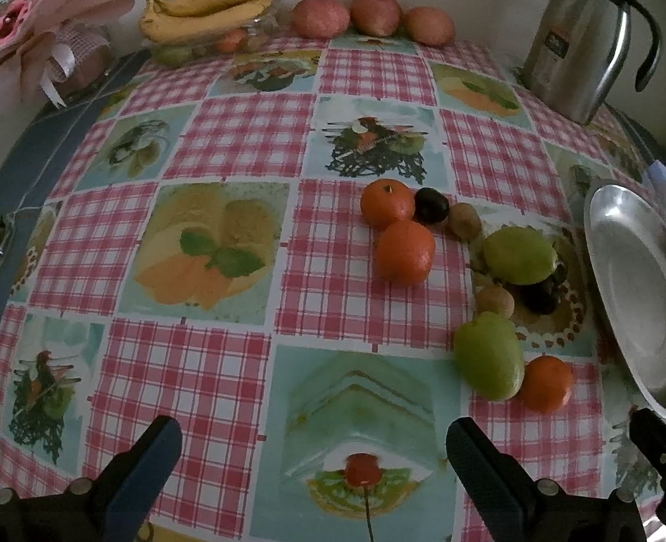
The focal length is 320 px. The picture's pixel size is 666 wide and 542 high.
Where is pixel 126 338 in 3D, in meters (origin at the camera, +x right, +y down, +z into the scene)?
(-0.141, 0.041, 0.183)

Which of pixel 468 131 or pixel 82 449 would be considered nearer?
pixel 82 449

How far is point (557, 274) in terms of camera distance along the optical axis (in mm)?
186

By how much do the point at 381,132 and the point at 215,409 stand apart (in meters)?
0.257

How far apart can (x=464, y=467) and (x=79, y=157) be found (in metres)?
0.442

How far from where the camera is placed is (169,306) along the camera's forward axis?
0.194 metres

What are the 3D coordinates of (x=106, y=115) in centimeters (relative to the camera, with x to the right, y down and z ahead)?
(-28.9, -22.4, 31.1)

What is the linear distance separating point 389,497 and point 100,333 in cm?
22.1

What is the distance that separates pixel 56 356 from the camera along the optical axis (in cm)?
17.3

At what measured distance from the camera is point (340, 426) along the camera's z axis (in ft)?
0.529

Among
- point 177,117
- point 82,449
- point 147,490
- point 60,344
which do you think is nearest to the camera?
point 147,490

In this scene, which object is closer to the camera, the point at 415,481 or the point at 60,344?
the point at 415,481

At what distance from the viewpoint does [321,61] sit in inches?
12.95

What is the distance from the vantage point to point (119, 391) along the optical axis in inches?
6.49

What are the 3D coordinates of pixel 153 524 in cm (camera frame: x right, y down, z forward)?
(-10.6, 14.6, 12.2)

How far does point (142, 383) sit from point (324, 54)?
0.403 m

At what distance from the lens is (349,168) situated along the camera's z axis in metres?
0.247

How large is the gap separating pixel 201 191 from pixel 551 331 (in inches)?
11.26

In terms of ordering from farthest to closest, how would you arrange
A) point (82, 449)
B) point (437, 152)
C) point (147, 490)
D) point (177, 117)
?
point (177, 117)
point (437, 152)
point (82, 449)
point (147, 490)

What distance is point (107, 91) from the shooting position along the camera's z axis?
348 mm

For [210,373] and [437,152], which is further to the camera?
[437,152]

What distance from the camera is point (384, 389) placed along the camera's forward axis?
0.172 meters

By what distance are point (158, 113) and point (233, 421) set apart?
0.333 metres
